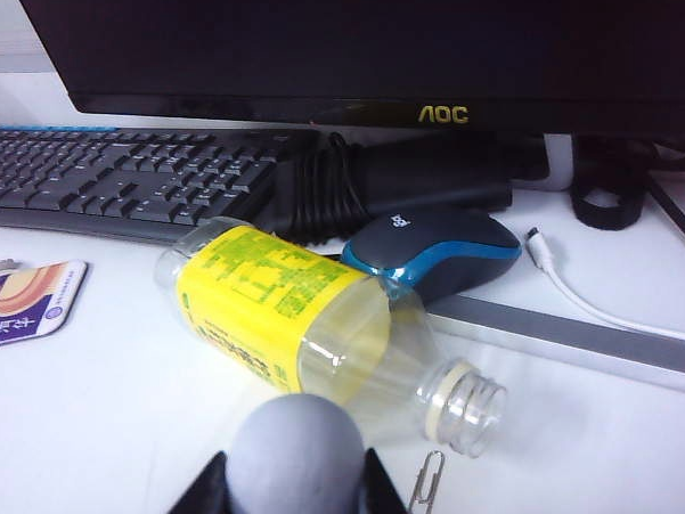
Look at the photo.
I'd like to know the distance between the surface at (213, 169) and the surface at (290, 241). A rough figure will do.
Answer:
Best guess: 0.10 metres.
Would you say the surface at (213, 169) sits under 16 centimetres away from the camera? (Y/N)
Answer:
N.
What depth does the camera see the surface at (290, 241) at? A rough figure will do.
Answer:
About 0.32 metres from the camera.
